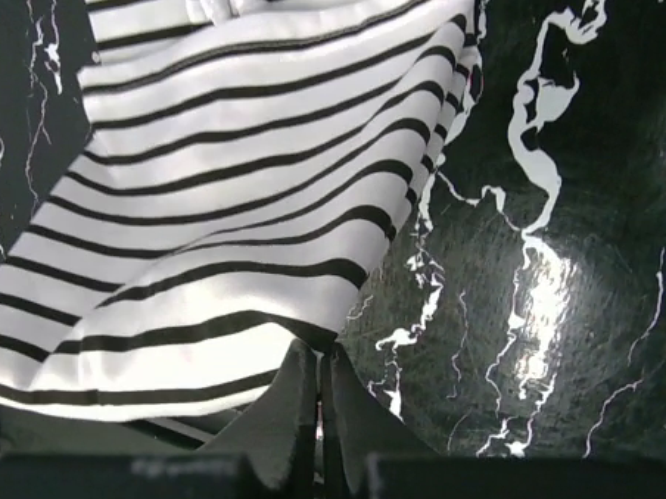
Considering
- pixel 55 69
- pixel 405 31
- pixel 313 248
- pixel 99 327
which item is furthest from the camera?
pixel 55 69

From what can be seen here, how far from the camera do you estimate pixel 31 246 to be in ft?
0.82

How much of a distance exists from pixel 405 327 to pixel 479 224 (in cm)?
6.5

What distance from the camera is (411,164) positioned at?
0.616 ft

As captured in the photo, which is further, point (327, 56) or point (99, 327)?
point (327, 56)

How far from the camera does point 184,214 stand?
0.26 m

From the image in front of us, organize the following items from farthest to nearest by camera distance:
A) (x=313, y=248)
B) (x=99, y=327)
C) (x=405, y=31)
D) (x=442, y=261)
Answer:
(x=442, y=261)
(x=405, y=31)
(x=99, y=327)
(x=313, y=248)

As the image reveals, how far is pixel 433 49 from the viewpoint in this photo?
0.21 meters

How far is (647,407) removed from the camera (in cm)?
25.4

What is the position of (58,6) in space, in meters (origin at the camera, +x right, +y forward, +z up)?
(-0.148, 0.313, 0.131)

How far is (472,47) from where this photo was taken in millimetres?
240

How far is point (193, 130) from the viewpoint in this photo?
0.871 feet

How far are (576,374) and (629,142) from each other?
0.10 m

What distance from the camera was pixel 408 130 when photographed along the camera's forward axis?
0.651ft

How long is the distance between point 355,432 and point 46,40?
0.32 meters

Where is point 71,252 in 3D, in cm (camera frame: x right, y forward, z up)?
(-11.5, 25.1, -0.1)

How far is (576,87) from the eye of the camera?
0.757 feet

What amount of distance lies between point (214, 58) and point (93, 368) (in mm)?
145

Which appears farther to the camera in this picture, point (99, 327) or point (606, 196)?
point (606, 196)

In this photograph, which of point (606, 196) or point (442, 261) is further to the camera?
point (442, 261)

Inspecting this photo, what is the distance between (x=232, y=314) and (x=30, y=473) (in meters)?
0.13

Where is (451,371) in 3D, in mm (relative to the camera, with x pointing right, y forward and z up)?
(59, 286, -61)

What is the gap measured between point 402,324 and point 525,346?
5.9cm
